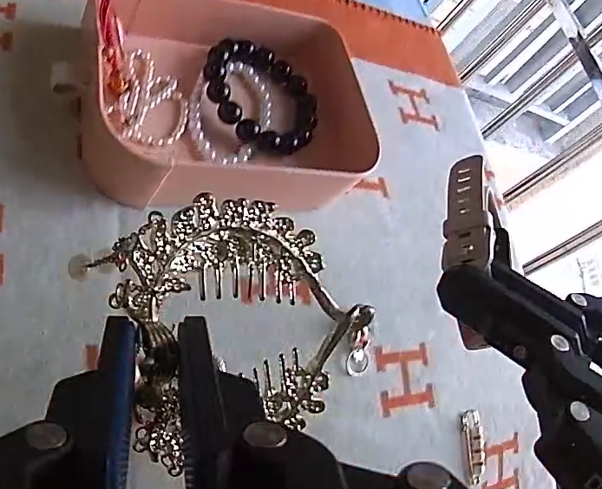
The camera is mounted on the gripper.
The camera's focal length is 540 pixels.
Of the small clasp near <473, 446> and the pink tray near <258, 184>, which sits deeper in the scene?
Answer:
small clasp
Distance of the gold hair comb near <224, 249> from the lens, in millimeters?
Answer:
145
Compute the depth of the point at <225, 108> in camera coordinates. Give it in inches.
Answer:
12.5
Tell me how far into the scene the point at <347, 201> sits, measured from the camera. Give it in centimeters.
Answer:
36.4
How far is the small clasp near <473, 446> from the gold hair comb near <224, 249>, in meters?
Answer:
0.282
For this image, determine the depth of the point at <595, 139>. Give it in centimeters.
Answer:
67.7
